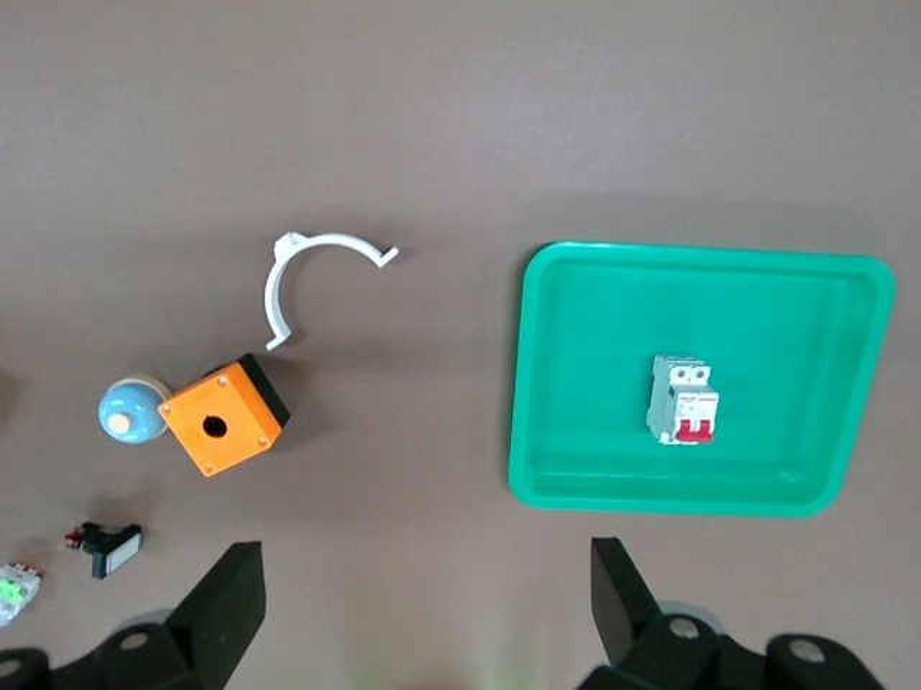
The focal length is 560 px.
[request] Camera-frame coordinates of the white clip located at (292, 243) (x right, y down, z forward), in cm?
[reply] (-15.0, -9.1, 48.8)
